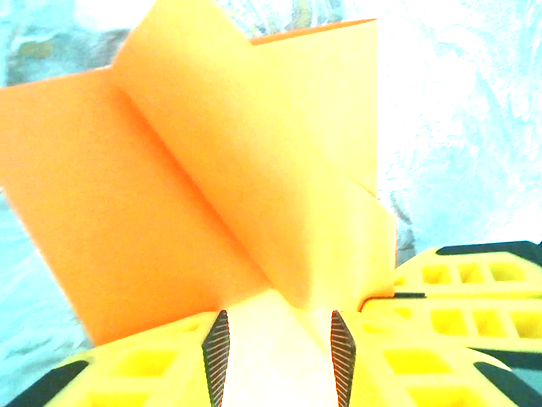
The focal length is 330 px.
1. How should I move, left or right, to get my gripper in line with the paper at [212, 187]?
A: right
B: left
B
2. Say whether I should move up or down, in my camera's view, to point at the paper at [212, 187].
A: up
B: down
A
